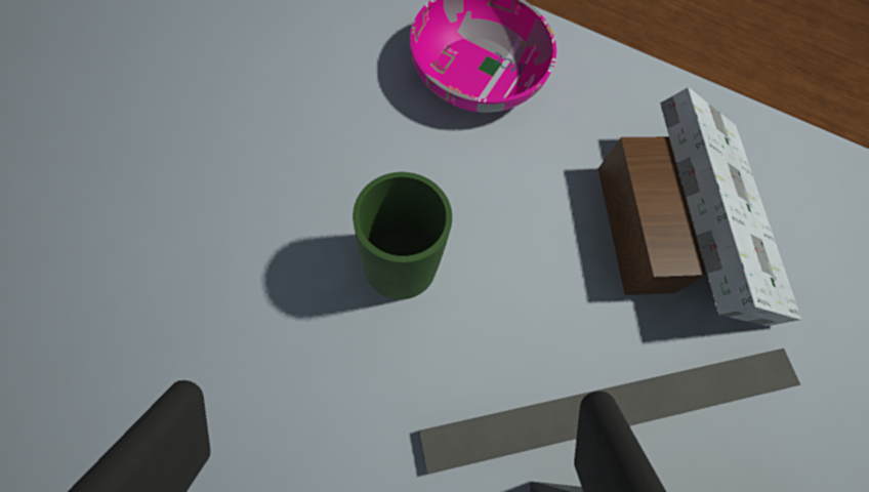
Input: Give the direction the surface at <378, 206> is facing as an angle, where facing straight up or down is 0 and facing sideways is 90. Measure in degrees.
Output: about 89°
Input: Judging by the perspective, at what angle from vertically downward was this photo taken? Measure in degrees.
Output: about 22°
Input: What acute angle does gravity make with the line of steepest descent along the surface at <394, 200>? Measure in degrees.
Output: about 1°
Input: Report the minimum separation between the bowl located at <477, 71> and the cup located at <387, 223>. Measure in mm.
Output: about 102mm
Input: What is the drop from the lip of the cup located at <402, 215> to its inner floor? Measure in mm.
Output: about 80mm
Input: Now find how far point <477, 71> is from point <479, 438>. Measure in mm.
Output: about 294mm
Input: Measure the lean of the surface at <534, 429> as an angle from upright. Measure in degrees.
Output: about 90°
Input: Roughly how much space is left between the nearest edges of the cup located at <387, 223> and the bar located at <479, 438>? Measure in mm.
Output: about 87mm
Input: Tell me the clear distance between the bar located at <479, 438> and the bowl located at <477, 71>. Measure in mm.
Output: about 217mm
